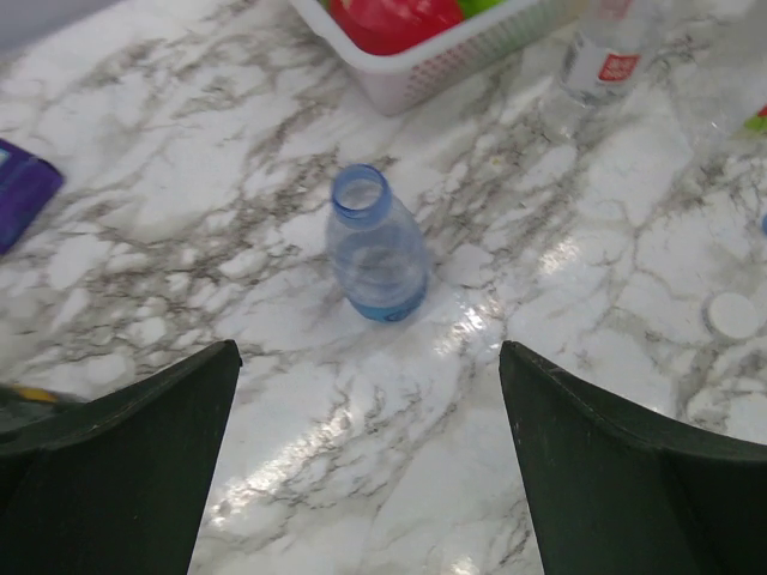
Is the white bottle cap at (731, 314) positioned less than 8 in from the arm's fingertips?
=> nope
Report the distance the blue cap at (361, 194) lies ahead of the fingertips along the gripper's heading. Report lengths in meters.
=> Around 0.110 m to go.
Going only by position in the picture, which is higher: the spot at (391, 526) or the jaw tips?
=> The jaw tips are higher in the picture.
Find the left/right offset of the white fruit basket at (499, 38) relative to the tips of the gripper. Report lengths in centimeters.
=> I'd say 10.5 cm to the right.
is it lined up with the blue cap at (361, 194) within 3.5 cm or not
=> yep
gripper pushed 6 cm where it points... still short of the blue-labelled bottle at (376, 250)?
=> yep
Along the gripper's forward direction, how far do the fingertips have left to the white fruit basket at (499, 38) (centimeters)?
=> 35.0 cm along the approach axis.
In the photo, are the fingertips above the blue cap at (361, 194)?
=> Nope.
